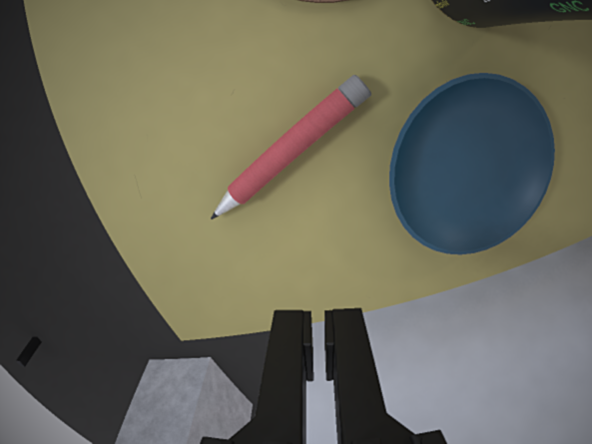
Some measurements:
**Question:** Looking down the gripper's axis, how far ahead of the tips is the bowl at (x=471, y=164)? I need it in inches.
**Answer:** 4.0 in

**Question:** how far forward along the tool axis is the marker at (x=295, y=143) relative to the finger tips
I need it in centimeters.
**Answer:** 9.2 cm

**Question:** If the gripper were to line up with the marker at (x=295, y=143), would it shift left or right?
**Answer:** Left

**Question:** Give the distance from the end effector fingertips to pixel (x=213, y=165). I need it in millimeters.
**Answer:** 128 mm

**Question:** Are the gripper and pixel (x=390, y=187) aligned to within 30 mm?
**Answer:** No

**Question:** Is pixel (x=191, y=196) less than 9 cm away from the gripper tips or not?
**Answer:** No

